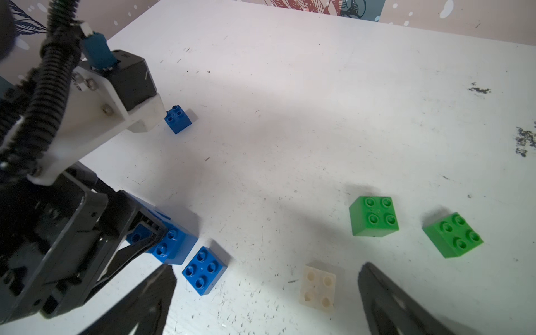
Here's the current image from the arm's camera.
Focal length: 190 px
**which direction should the robot hand go, and how much, to face the white brick at (318, 285) straight on
(Unit: centimetres) A rough figure will do. Write numbers in words.**
five centimetres to the right and nine centimetres down

**Give the along-axis distance from the fingertip plane to the blue cube at (204, 270). (Unit: centimetres) A rough figure will do. Write numbers in words.**
seven centimetres

**how far do I still have to push forward to be even with the white brick at (318, 285)
(Unit: centimetres) A rough figure will do. Write numbers in words.**
five centimetres

**Does the end effector need a leftward or rightward shift to align with the blue cube at (204, 270)?**
left

